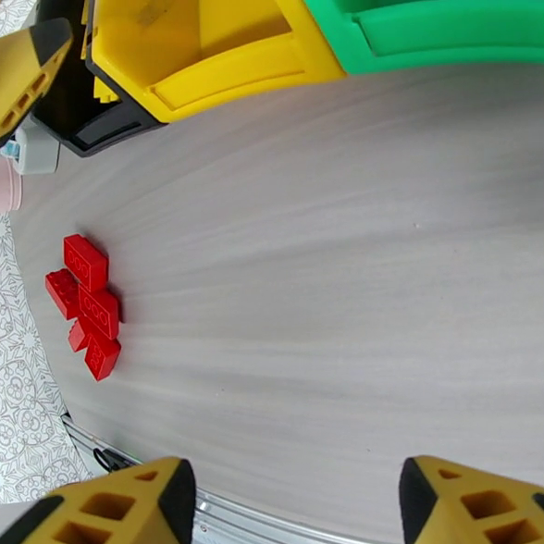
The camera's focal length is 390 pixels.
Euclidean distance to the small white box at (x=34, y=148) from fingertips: 43 cm
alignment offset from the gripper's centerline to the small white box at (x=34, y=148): left by 30 cm, up by 7 cm
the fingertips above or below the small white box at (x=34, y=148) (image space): below
